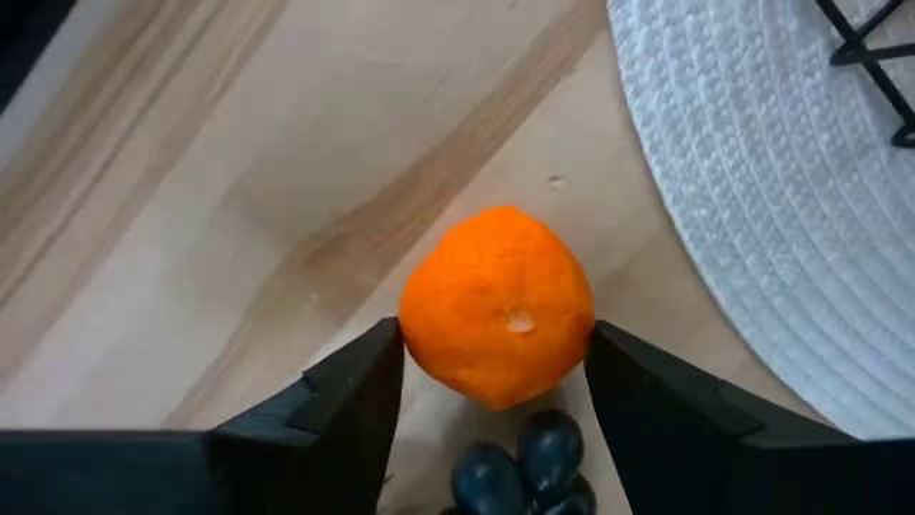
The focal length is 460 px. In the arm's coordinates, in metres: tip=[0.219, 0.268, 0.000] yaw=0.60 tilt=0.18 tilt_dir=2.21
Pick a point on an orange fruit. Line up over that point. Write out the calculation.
Orange fruit: pixel (498, 303)
Spot straight below the gripper: (503, 342)
Offset right in the picture ≈ -0.002 m
Offset up in the picture ≈ 0.013 m
Picture right, in the arm's axes = (cos(yaw), sin(yaw)) = (cos(0.60), sin(0.60)) = (0.825, 0.565)
Picture up, in the arm's axes = (-sin(yaw), cos(yaw)) = (-0.565, 0.825)
Move = offset right · picture right + offset up · picture up = -0.002 · (0.825, 0.565) + 0.013 · (-0.565, 0.825) = (-0.009, 0.010) m
Target = tip + move = (0.219, 0.268) + (-0.009, 0.010) = (0.210, 0.278) m
Length of the move = √((-0.009)² + 0.010²) = 0.013 m
Lined up before moving (within 0.02 m)? 0.013 < 0.02, so yes
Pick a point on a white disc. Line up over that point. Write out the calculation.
White disc: pixel (757, 215)
Spot straight below the gripper: (503, 342)
Offset right in the picture ≈ 0.063 m
Offset up in the picture ≈ 0.030 m
Picture right, in the arm's axes = (cos(yaw), sin(yaw)) = (cos(0.60), sin(0.60)) = (0.825, 0.565)
Picture up, in the arm's axes = (-sin(yaw), cos(yaw)) = (-0.565, 0.825)
Move = offset right · picture right + offset up · picture up = 0.063 · (0.825, 0.565) + 0.030 · (-0.565, 0.825) = (0.035, 0.060) m
Target = tip + move = (0.219, 0.268) + (0.035, 0.060) = (0.254, 0.328) m
Length of the move = √(0.035² + 0.060²) = 0.069 m
Lined up before moving (within 0.02 m)? 0.069 ≥ 0.02, so no
